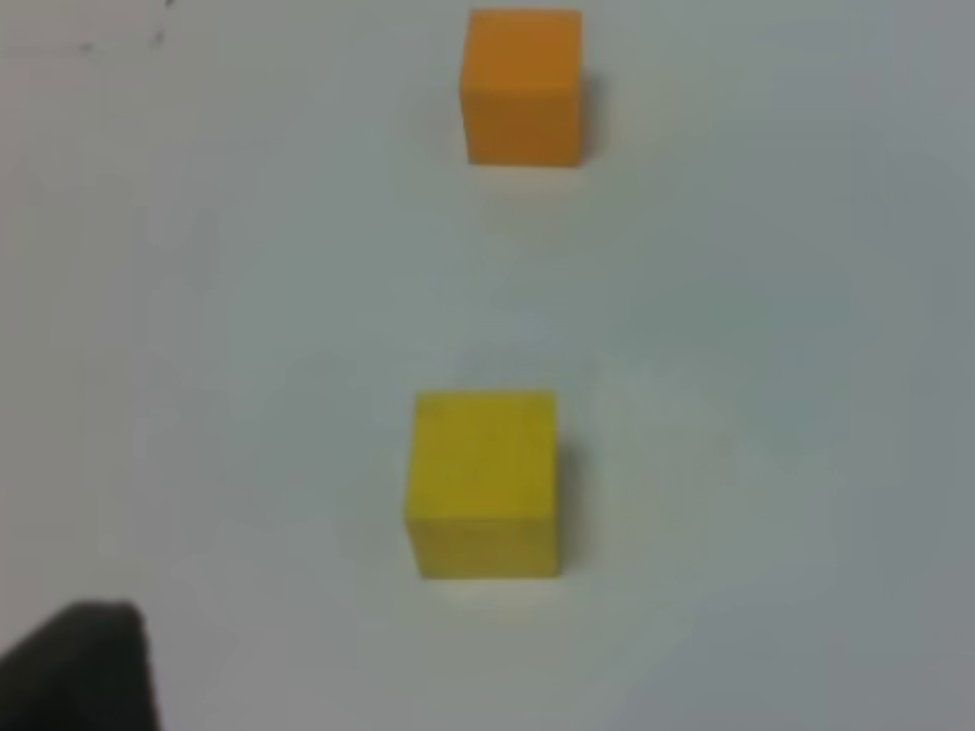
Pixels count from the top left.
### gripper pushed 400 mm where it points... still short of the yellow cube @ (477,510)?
no

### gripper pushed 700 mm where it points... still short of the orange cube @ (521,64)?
no

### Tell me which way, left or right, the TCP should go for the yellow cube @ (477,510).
left

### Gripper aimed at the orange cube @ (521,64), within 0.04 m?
yes

